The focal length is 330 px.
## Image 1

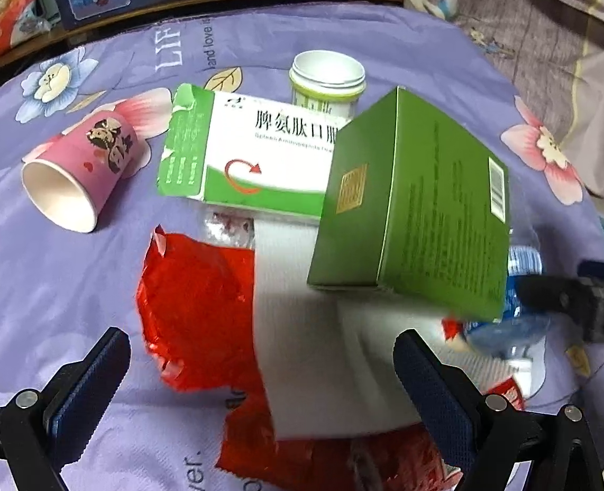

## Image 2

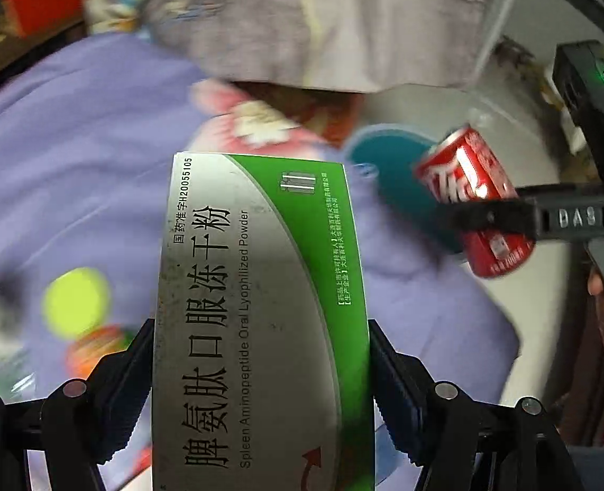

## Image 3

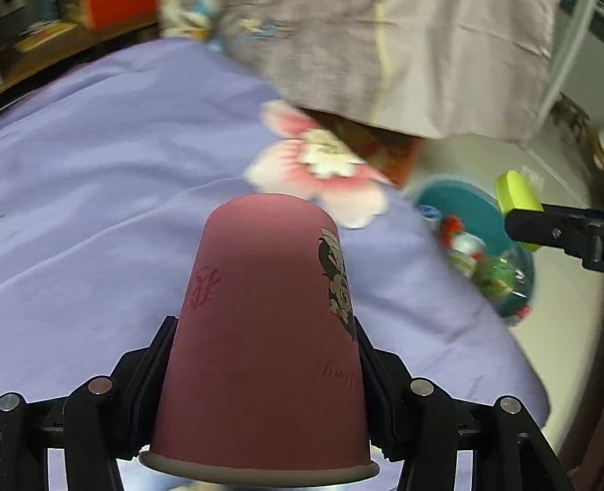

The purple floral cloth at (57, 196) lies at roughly 25.4 centimeters from the camera.
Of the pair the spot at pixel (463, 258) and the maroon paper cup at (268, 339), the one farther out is the spot at pixel (463, 258).
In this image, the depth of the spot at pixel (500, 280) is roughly 38.5 centimeters.
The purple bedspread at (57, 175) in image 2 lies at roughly 25.3 centimeters from the camera.
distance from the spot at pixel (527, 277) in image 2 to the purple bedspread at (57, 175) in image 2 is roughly 125.8 centimeters
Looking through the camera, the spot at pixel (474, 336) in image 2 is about 24.9 centimeters away.
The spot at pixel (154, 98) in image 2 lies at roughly 29.7 centimeters from the camera.
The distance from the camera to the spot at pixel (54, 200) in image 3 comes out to 25.1 centimeters.
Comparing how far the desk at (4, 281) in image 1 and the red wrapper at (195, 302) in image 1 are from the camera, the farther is the desk.
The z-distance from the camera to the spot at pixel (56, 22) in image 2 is 42.5 centimeters.
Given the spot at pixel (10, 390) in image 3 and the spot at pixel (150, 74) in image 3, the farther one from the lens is the spot at pixel (150, 74) in image 3.
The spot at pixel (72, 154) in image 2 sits 26.5 centimeters from the camera.
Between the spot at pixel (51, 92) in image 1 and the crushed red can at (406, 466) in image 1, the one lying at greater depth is the spot at pixel (51, 92) in image 1.
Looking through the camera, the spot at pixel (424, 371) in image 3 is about 22.1 centimeters away.
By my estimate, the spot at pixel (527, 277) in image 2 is 94.3 centimeters from the camera.
